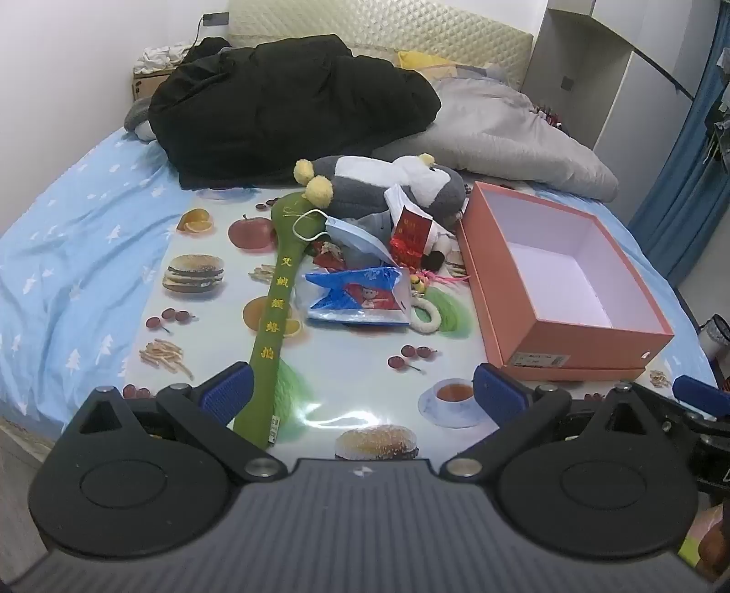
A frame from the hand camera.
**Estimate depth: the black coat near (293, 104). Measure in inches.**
approximately 25.0 inches

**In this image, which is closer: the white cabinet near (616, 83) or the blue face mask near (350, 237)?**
the blue face mask

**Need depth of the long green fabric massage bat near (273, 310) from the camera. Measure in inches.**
approximately 16.3 inches

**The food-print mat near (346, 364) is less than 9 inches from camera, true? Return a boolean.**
false

